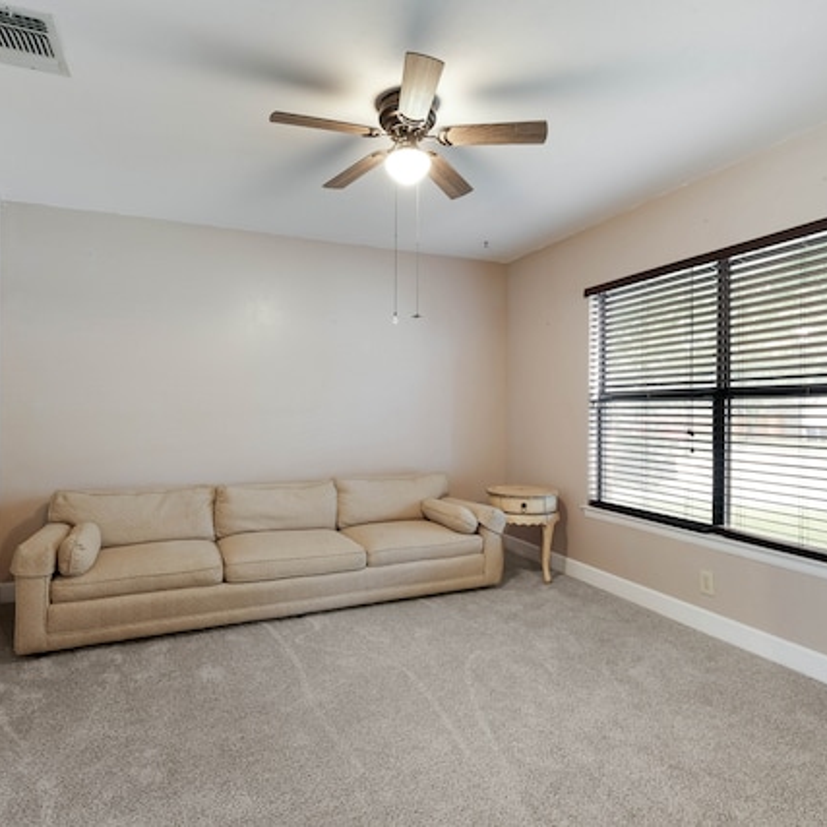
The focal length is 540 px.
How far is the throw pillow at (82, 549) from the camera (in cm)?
277.7
